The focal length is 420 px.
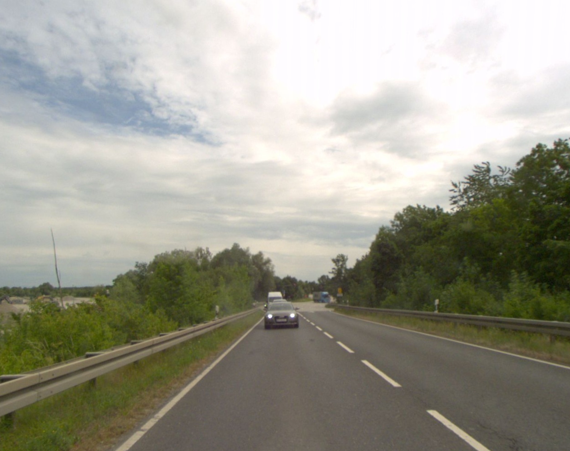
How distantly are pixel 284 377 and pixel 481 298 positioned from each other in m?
14.2

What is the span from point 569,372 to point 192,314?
16714 millimetres

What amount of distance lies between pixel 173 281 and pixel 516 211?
69.0ft

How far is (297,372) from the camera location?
29.6 feet

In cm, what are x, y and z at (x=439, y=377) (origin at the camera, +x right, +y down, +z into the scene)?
(307, 302, 796)

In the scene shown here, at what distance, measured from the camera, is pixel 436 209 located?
4763 cm

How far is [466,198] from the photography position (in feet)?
121

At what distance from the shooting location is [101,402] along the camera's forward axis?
573cm

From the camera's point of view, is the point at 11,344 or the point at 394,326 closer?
the point at 11,344

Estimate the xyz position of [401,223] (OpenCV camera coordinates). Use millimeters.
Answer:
(13827, 4, 50838)

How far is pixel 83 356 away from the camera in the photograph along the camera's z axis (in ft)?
30.1

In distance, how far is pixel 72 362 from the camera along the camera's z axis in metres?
9.04

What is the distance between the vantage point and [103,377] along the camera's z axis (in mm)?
5767

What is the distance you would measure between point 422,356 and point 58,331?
930 cm

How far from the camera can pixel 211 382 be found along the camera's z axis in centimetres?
802

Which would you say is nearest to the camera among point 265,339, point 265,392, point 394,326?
point 265,392

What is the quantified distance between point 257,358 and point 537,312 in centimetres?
945

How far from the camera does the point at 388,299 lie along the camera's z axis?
3090cm

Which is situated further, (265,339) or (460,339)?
(265,339)

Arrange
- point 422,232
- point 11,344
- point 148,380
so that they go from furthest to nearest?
point 422,232
point 11,344
point 148,380

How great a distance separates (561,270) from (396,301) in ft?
34.6

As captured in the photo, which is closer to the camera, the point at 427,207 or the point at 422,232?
the point at 422,232

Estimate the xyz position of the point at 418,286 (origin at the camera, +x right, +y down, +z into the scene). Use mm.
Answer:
(9281, 4285, 28956)
